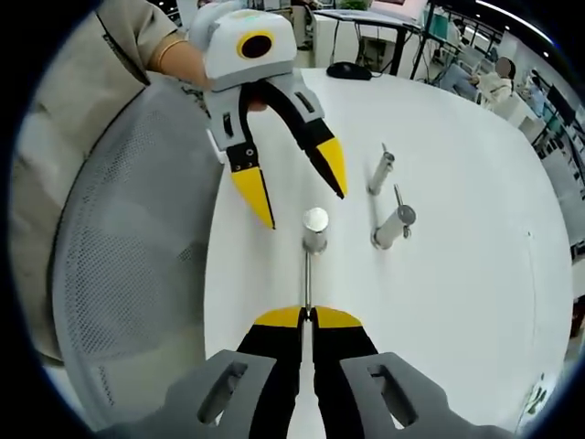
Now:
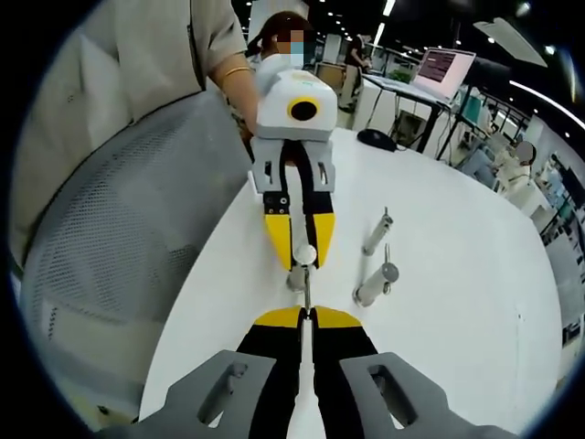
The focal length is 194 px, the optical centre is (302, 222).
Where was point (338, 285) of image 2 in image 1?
[354, 235]
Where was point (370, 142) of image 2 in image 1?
[341, 75]
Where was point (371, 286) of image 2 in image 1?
[388, 229]
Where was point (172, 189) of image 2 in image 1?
[154, 196]
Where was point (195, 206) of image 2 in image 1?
[183, 201]
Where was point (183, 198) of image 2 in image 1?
[168, 199]
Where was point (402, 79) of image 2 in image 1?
[356, 6]
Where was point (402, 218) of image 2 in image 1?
[400, 148]
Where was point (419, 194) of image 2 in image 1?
[408, 118]
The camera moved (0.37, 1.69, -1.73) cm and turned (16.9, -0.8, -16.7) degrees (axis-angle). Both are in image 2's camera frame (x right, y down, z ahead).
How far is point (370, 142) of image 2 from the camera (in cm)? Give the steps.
Match in image 1: (341, 75)
Lens distortion: too large to triangulate
Depth ~ 44.3 cm
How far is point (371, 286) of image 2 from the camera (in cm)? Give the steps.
Match in image 1: (388, 229)
Lens distortion: too large to triangulate
Depth ~ 16.8 cm
